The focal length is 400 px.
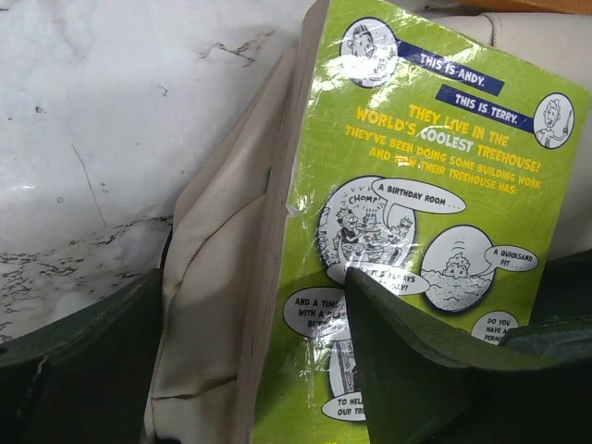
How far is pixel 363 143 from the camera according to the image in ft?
0.477

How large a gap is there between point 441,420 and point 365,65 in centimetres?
11.4

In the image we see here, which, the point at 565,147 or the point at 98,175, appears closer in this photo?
the point at 98,175

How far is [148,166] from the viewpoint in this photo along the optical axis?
0.153 metres

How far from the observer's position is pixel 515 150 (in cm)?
16.8

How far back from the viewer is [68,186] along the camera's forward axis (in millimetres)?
141

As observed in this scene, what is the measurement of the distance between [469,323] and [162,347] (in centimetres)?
12.4

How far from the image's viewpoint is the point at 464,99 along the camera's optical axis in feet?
0.510

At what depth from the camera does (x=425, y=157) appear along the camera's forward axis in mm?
153

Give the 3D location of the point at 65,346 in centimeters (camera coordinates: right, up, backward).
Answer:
(-4.5, -2.4, -7.5)

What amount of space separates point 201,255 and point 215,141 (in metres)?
0.051

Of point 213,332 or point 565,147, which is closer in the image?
point 213,332

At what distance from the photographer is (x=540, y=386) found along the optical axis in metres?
0.047

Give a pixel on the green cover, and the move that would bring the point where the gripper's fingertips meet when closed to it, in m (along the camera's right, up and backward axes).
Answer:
(434,156), offset (0.067, 0.045, -0.006)

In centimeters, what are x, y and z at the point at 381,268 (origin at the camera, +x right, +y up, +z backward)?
(3.3, -1.8, -15.6)

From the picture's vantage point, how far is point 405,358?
83mm

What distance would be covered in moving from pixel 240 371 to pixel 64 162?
0.326ft

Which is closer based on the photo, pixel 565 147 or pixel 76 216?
pixel 76 216
